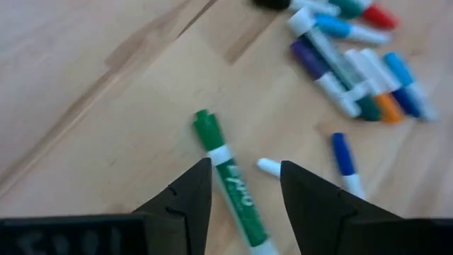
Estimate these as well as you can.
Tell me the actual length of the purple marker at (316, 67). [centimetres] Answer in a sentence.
I make the purple marker at (316, 67) about 8.5 centimeters.
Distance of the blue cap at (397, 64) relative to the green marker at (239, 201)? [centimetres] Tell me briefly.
Just about 20.2 centimeters.
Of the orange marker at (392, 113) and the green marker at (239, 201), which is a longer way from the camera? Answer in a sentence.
The orange marker sits farther back.
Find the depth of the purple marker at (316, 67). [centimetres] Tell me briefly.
19.1 centimeters from the camera.
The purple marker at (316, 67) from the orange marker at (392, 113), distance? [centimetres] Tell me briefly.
Straight line: 9.3 centimeters.
